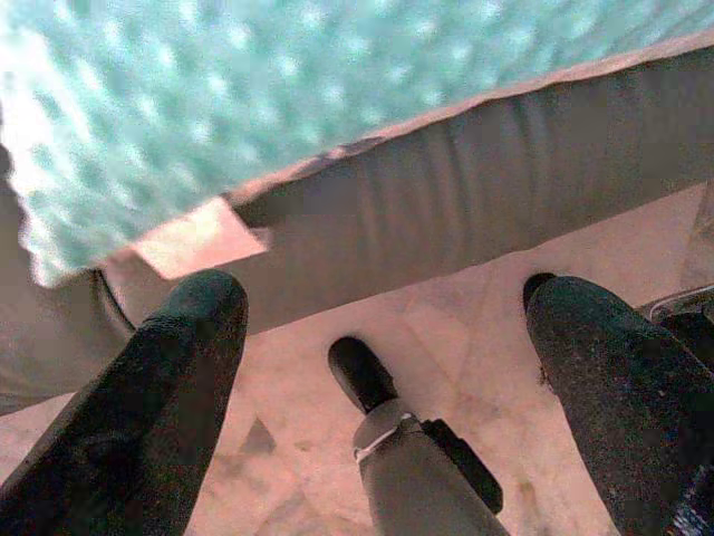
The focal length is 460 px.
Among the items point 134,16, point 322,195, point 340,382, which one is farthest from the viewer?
point 340,382

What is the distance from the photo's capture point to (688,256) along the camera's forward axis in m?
0.724

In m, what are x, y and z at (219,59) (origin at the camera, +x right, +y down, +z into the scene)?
(-0.038, -0.055, 0.120)

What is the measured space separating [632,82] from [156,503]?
300 mm

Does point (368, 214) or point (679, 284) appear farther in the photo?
point (679, 284)

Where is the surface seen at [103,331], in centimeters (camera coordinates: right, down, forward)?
(-15.3, 3.8, 26.7)

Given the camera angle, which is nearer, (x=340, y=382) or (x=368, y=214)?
(x=368, y=214)

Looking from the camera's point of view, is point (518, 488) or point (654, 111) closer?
point (654, 111)

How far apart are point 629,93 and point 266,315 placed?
24.9 cm

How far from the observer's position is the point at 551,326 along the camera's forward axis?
95 mm

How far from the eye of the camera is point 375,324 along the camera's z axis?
71.0 cm

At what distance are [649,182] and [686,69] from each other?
0.068m

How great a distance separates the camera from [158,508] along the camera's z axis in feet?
0.207

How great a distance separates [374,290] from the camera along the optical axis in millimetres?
297

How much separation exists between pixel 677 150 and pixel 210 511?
0.770 m

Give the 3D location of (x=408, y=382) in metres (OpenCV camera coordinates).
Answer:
(0.074, 0.182, 0.715)

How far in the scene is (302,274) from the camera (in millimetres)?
268

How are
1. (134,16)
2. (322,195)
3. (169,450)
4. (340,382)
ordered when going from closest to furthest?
(169,450) < (134,16) < (322,195) < (340,382)

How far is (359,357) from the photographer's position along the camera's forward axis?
682mm

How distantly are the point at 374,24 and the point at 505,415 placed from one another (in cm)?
70.7

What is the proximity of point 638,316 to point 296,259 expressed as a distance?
20.2 cm

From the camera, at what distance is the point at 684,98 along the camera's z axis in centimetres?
26.6

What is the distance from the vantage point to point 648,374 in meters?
0.067
